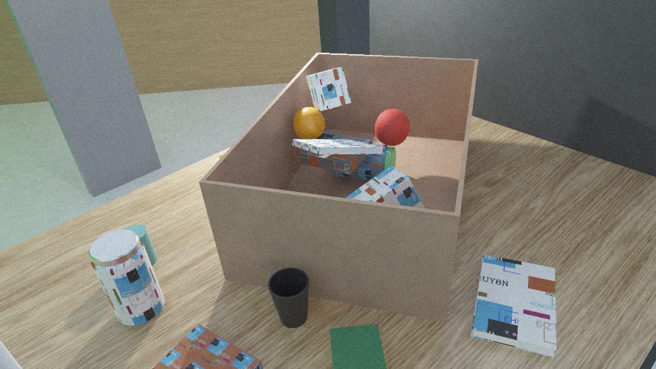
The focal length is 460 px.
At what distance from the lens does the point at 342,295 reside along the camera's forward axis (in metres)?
0.786

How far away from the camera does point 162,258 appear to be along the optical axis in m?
0.918

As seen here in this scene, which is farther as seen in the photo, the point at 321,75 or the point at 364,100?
the point at 364,100

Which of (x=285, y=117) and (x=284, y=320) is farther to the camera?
(x=285, y=117)

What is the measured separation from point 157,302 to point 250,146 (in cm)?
32.1

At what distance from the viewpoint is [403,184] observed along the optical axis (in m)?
0.779

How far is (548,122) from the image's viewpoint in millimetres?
1166

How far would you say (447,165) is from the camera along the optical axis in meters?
1.119

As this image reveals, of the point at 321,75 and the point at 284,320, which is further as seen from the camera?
the point at 321,75

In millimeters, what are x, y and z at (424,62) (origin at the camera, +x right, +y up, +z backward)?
(233, 295, -1122)

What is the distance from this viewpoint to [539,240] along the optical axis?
0.891 metres

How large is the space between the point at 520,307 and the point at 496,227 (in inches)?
8.65

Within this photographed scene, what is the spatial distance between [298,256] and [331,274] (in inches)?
2.45

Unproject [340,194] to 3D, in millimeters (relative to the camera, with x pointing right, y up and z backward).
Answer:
(27, -22, -1051)

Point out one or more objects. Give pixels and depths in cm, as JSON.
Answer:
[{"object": "cup", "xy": [287, 287], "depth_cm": 77.1}, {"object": "jar", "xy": [127, 277], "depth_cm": 72.0}, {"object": "book", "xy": [516, 305], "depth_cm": 74.5}]

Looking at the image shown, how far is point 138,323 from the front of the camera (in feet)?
2.547

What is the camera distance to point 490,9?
1150 mm

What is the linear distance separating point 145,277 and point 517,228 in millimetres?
699
